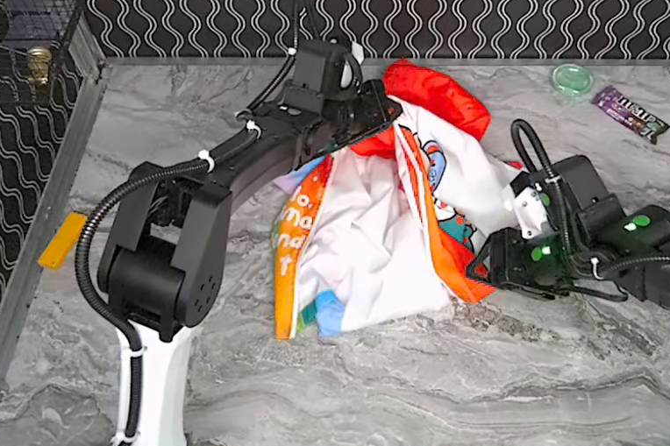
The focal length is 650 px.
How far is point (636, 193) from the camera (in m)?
1.05
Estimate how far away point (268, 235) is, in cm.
99.0
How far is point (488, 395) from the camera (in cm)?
85.1
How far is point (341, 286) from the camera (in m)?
0.92
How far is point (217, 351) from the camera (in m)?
0.89
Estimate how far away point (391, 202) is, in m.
0.97
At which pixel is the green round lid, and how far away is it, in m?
(575, 83), 1.180 m
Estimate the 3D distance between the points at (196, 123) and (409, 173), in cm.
41.3
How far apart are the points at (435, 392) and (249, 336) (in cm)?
26.3
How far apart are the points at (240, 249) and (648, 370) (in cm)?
59.1
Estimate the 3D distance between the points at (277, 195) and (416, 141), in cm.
24.4
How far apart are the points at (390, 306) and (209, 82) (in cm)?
55.4
